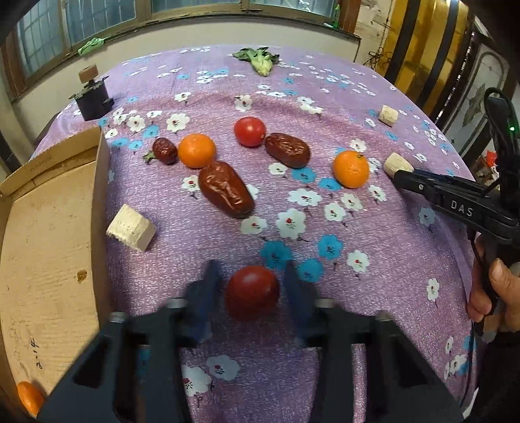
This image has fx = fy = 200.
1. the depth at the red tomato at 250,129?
6.8 inches
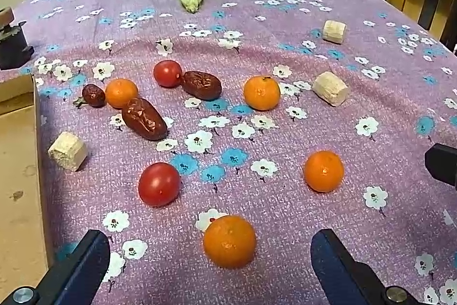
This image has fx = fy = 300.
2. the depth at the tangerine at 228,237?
6.9 inches
